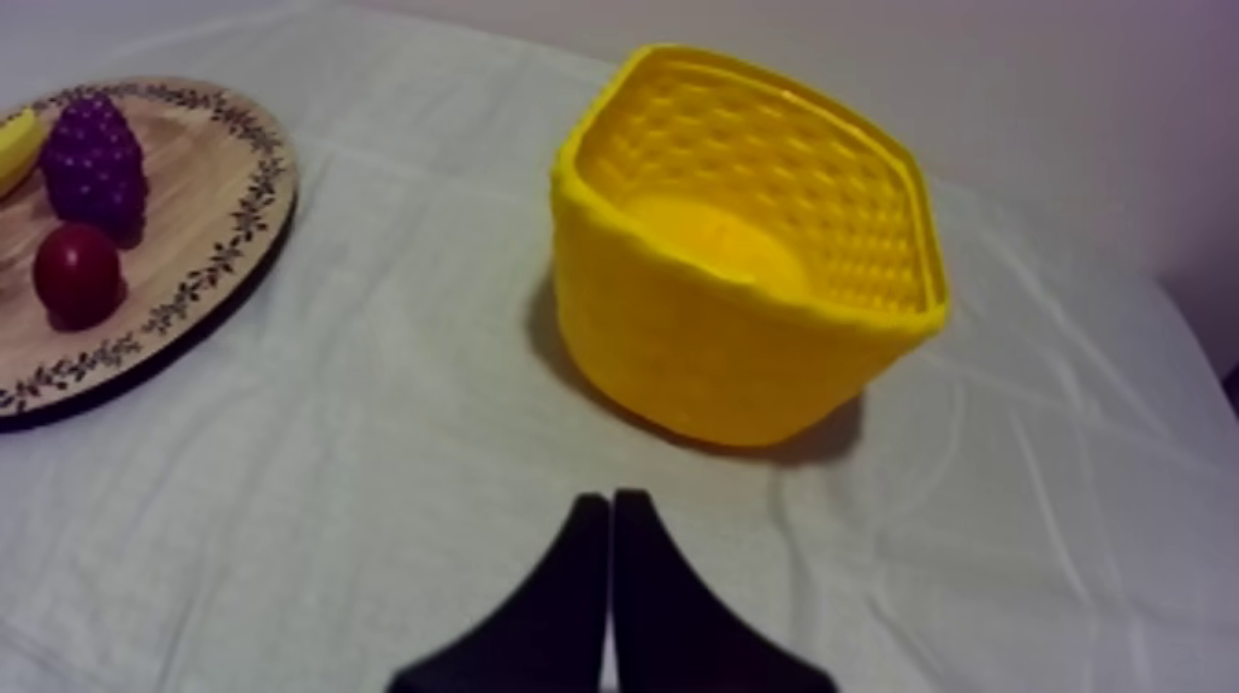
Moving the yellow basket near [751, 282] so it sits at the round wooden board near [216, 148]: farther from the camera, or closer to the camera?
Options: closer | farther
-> farther
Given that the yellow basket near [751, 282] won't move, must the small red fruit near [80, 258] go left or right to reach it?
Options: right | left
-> right
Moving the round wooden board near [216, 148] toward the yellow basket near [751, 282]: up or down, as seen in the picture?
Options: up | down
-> down
